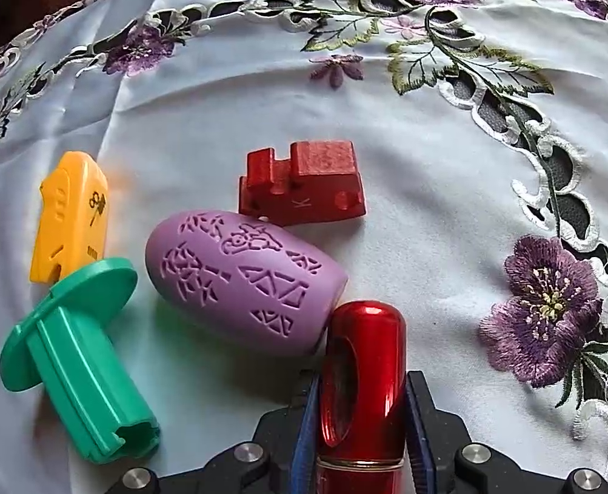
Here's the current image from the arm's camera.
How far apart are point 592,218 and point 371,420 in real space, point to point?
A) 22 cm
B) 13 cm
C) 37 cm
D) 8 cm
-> B
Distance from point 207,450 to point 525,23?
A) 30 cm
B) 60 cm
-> A
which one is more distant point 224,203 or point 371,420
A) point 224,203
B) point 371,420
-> A
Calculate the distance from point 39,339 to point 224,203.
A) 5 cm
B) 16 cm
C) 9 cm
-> C
